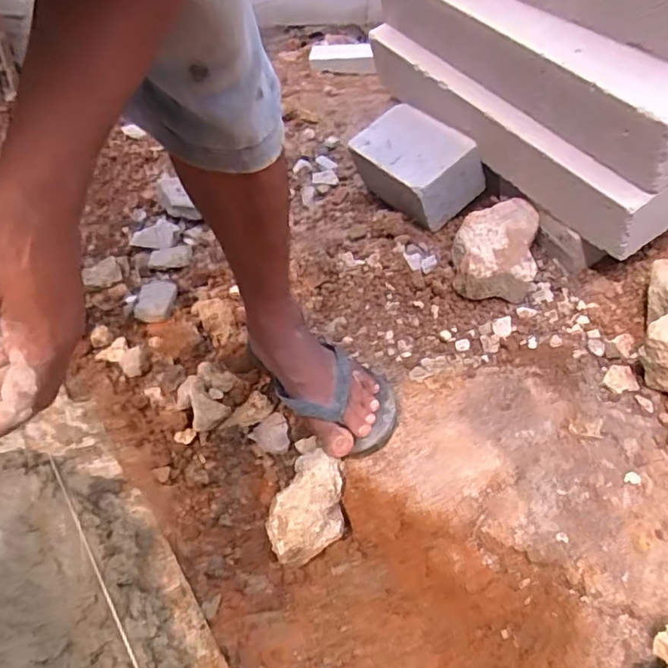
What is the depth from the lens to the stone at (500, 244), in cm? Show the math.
Opposite edges: (514, 198), (514, 303)
True size across the line of sight: about 15.8 cm
Apparent size = 303 - 198 = 105 px
Focal length: about 540 px
Depth = focal length * true size / apparent size = 540 * 15.8 / 105 = 81.3 cm
